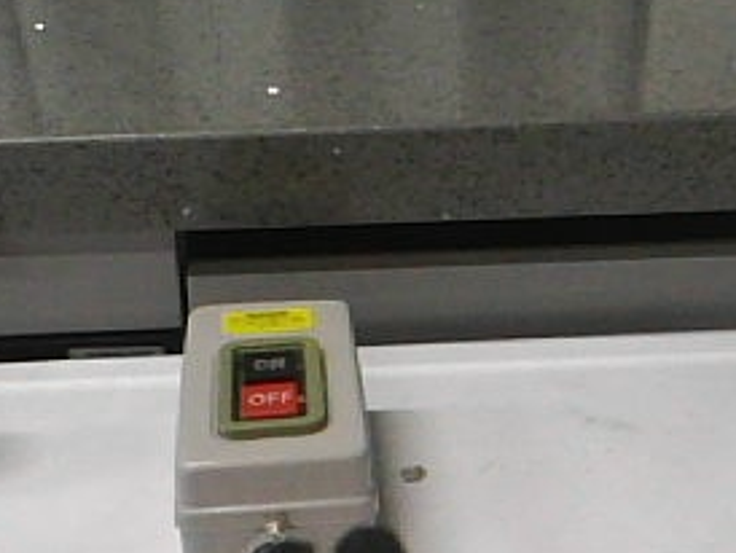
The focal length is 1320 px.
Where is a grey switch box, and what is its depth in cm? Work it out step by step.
Position in the image: (278, 465)
Opposite edges: (178, 452), (369, 445)
Apparent size = √((369 - 178)² + (452 - 445)²) = 191 px
True size ≈ 5.5 cm
Depth = focal length × true size / apparent size = 1320 × 5.5 / 191 = 38.0 cm
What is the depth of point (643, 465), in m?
0.454
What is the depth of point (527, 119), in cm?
49.6
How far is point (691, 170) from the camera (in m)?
0.502
